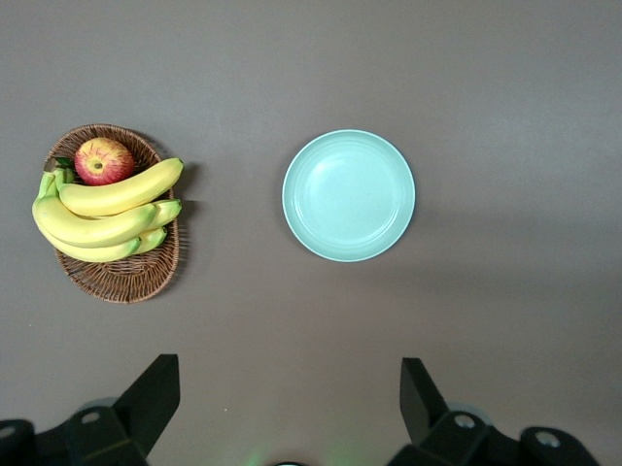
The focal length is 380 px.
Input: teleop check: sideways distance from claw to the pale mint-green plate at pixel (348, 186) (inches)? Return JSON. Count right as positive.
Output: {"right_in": 2.5}
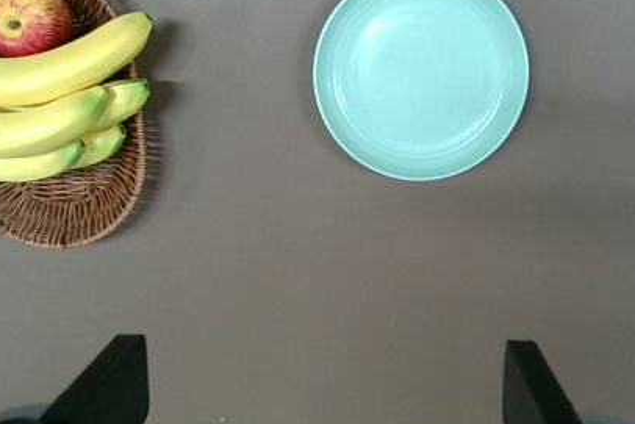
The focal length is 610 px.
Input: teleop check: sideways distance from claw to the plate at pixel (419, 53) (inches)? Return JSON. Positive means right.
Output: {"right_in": 2.4}
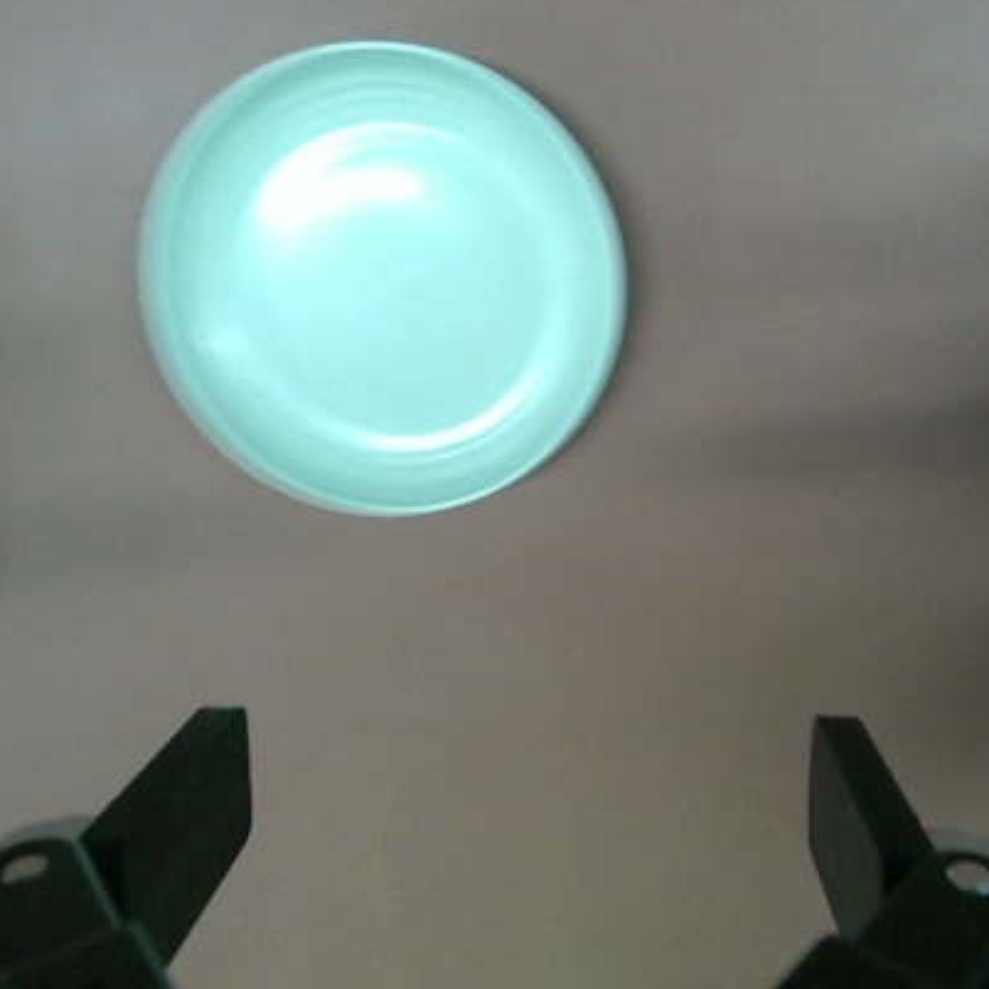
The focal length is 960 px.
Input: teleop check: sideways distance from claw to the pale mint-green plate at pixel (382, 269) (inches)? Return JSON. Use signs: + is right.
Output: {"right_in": -3.2}
